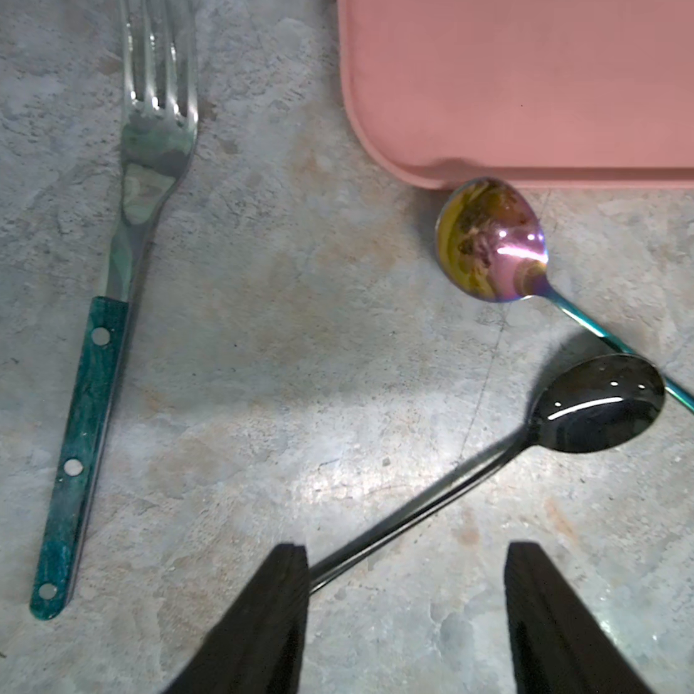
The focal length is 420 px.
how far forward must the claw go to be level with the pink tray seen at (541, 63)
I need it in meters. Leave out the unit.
0.128

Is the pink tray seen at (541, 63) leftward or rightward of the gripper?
right

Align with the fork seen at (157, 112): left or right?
left

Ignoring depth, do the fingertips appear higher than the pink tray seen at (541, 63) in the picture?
no

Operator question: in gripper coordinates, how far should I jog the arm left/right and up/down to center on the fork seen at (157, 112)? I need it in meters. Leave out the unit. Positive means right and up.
(-0.089, 0.083)

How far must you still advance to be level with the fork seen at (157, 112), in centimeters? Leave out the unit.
10.3

